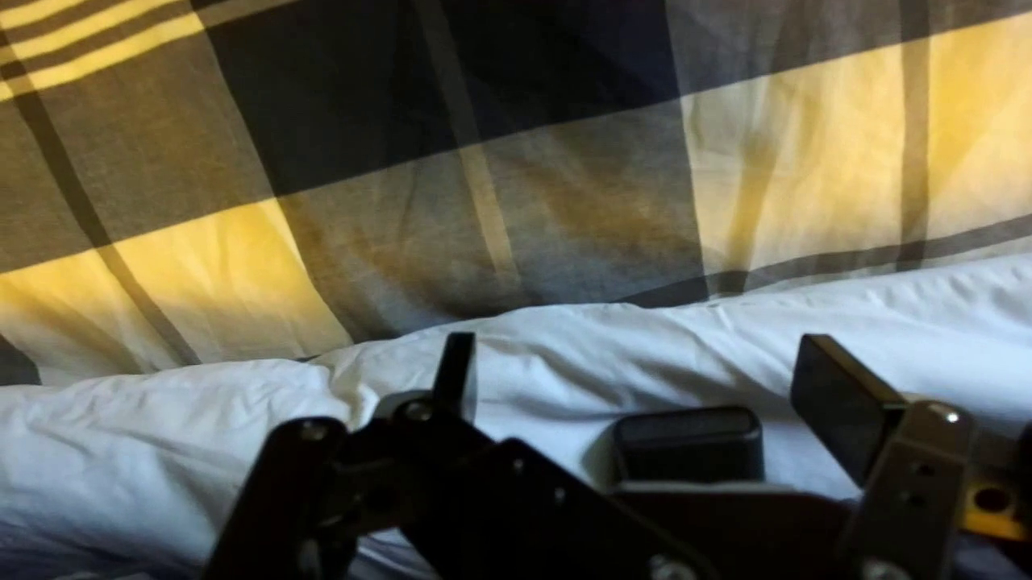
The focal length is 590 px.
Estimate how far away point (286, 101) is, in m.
0.213
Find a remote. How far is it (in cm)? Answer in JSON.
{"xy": [689, 446], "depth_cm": 20.8}
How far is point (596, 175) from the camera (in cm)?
22.1
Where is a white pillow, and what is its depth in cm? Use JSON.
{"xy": [202, 451], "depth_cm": 21.6}
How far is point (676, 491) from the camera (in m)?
0.096
